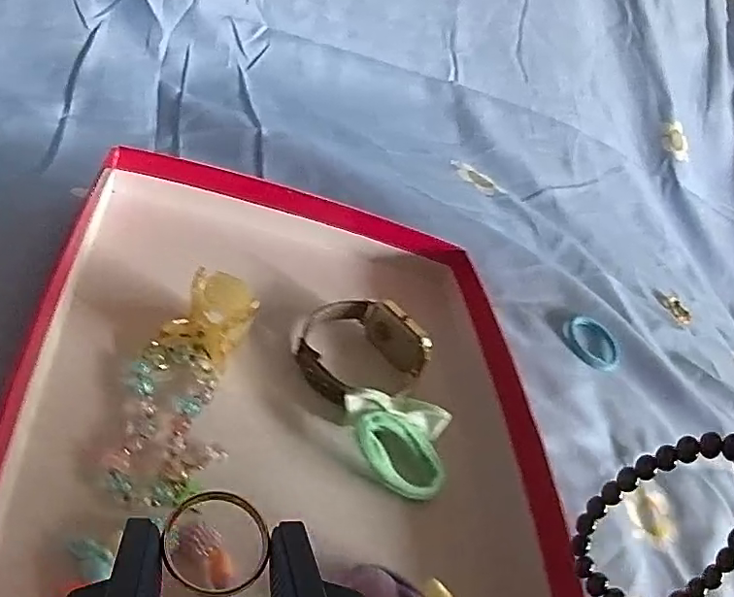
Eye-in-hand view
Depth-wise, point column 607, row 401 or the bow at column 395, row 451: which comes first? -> bow at column 395, row 451
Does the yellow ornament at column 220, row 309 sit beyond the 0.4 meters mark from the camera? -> No.
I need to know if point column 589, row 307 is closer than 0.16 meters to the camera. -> No.
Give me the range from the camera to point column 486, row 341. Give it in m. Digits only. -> 0.315
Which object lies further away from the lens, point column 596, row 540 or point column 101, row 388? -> point column 596, row 540
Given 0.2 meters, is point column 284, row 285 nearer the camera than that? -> No.
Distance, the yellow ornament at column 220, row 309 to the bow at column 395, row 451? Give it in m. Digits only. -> 0.091
